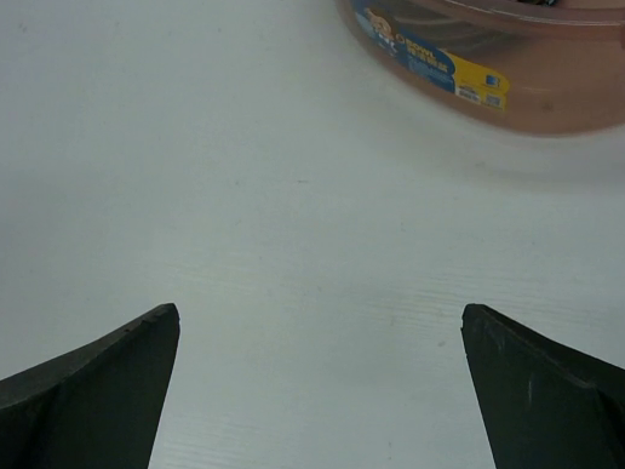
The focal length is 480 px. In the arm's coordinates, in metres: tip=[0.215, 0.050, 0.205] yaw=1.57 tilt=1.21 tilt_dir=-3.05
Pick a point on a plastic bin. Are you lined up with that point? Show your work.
Plastic bin: at (589, 62)
Where the gripper would land if it went straight down: (389, 374)
Offset right in the picture ≈ 0.143 m
Offset up in the picture ≈ 0.173 m
Picture right, in the arm's axes = (cos(yaw), sin(yaw)) = (cos(1.57), sin(1.57)) = (0.001, 1.000)
Picture up, in the arm's axes = (-sin(yaw), cos(yaw)) = (-1.000, 0.001)
Move = offset right · picture right + offset up · picture up = 0.143 · (0.001, 1.000) + 0.173 · (-1.000, 0.001) = (-0.173, 0.143) m
Goal = tip + move = (0.215, 0.050) + (-0.173, 0.143) = (0.042, 0.193) m
Length of the move = √((-0.173)² + 0.143²) = 0.224 m
Lined up (within 0.02 m)? 0.224 ≥ 0.02, so no
